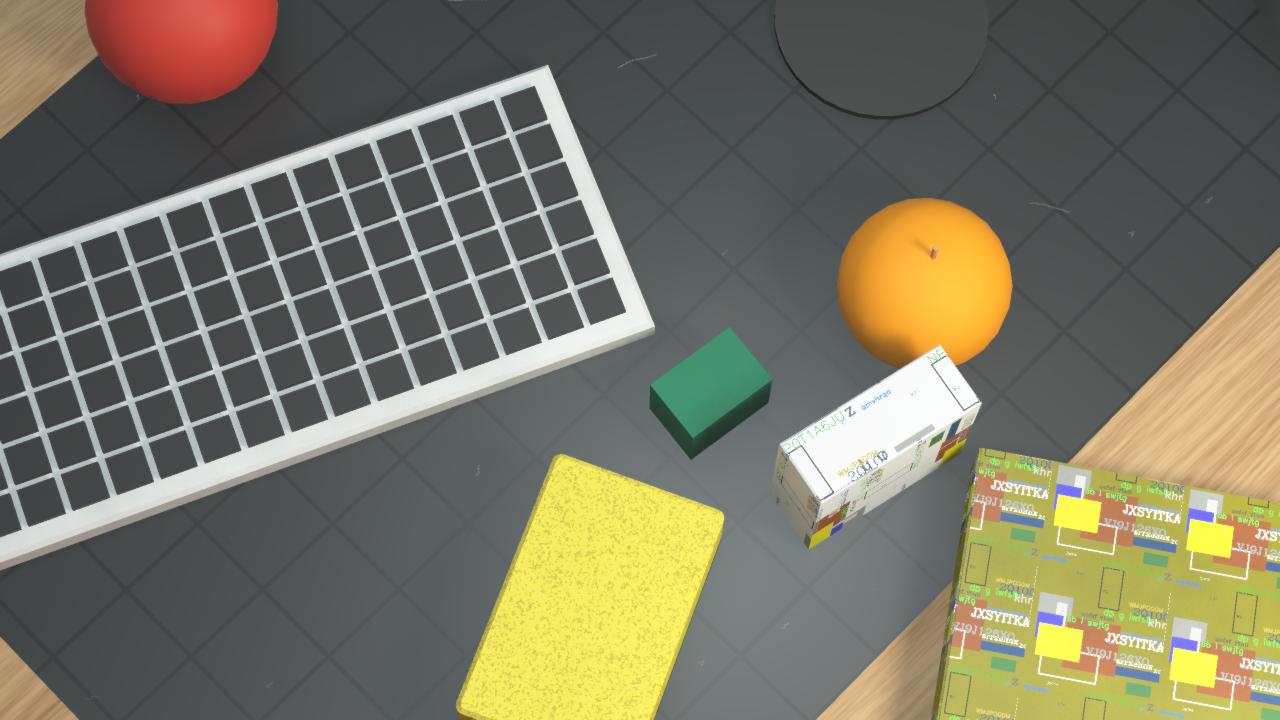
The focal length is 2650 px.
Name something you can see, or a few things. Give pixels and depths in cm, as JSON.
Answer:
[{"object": "keyboard", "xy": [300, 310], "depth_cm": 112.0}, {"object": "box", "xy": [873, 446], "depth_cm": 104.5}]

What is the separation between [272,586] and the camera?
109.9 cm

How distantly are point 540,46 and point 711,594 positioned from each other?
26.0cm

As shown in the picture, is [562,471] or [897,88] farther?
[897,88]

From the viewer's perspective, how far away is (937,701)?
1.067 m

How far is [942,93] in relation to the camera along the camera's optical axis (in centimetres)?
116.9

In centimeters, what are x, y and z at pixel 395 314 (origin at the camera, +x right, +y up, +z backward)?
(-10.3, 1.9, -112.0)

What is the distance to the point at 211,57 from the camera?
1.114 meters

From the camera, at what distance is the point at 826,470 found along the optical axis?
1042 millimetres

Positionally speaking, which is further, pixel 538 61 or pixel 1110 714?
pixel 538 61

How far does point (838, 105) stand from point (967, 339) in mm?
140

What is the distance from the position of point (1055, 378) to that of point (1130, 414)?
3.5 centimetres

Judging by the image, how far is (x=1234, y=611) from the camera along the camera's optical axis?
1.068 metres

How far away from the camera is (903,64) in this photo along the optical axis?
3.848 ft

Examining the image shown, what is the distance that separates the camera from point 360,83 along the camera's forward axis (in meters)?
1.172

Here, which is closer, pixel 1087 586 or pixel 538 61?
pixel 1087 586

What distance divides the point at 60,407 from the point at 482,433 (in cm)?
17.6

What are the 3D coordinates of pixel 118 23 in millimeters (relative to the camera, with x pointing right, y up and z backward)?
(-218, 141, -1109)
